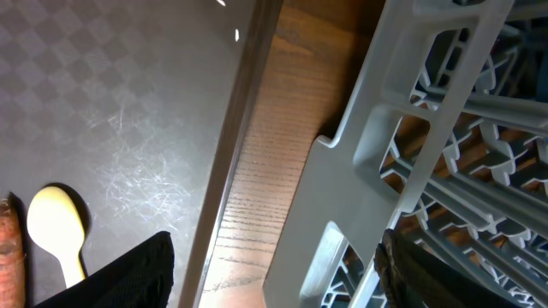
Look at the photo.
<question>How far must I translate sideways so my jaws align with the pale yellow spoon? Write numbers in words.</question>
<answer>Left: fifteen centimetres</answer>
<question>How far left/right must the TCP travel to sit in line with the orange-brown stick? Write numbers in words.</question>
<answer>Left: eighteen centimetres</answer>
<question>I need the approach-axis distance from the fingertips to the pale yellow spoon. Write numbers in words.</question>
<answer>Eight centimetres</answer>
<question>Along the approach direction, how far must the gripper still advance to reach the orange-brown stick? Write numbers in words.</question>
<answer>Six centimetres</answer>
